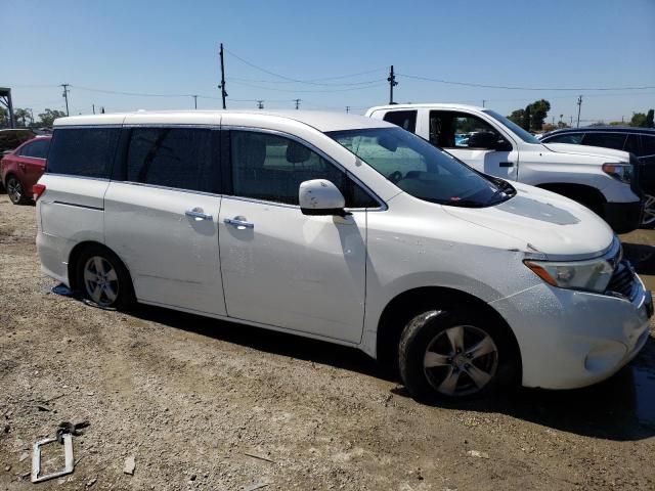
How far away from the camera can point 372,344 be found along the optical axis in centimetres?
353

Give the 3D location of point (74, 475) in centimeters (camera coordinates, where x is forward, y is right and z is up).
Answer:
(277, -127, -115)

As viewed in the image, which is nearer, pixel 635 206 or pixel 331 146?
pixel 331 146

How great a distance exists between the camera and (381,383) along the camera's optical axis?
3691 millimetres

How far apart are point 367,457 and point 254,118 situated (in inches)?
95.0

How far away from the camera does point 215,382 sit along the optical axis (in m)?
3.69

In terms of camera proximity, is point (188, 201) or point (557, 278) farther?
point (188, 201)

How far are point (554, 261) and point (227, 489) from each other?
2.04m

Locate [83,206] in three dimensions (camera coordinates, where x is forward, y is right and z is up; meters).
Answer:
(4.77, -2.10, 0.34)

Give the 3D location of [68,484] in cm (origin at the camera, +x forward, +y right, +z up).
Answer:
(270, -127, -117)

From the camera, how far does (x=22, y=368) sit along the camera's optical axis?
391 cm

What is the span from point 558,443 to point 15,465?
2860 millimetres

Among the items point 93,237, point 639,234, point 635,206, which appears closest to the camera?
point 93,237

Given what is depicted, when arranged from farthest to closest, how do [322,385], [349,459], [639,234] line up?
1. [639,234]
2. [322,385]
3. [349,459]

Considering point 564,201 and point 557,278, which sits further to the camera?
point 564,201

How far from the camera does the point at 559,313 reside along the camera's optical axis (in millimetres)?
2953

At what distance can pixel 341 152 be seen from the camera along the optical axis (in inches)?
143

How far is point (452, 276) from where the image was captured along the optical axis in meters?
3.16

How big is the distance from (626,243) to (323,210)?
6.59 meters

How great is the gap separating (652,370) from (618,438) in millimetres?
1095

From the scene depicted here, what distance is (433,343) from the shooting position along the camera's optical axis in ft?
10.8

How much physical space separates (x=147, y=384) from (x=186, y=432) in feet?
2.29

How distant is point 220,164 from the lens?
4051 mm
